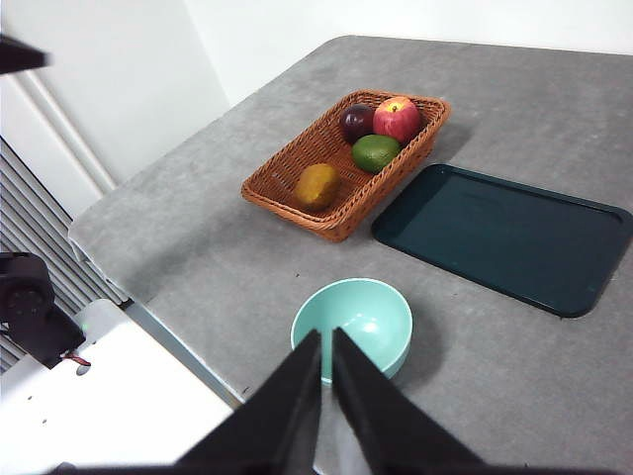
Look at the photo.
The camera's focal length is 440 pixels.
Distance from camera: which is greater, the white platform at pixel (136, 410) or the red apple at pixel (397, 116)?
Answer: red apple
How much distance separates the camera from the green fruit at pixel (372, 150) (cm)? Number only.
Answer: 62.6
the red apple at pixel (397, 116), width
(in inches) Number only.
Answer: 2.8
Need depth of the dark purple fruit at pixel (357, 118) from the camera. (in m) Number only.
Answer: 0.675
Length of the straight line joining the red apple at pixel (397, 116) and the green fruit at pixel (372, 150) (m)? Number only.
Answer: 0.064
